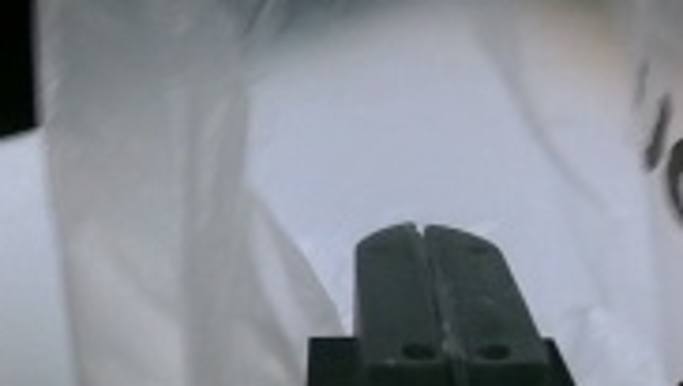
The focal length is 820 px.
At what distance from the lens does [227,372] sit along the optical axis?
1.203 feet

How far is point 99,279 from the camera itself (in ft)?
1.363

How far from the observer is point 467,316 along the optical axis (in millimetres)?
89

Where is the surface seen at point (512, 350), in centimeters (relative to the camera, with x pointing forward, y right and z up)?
(8.2, 1.7, -1.6)

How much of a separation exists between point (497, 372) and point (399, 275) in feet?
0.080

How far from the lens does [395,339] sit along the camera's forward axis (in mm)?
85

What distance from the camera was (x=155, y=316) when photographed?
394mm

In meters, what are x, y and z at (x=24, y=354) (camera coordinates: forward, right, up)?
(0.385, -0.151, -0.077)

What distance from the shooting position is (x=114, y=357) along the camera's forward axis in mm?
381

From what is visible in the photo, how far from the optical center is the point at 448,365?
0.265 feet

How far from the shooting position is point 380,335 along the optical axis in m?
0.086

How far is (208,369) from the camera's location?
370mm

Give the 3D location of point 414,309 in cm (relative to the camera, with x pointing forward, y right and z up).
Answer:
(9.1, 0.8, -1.3)
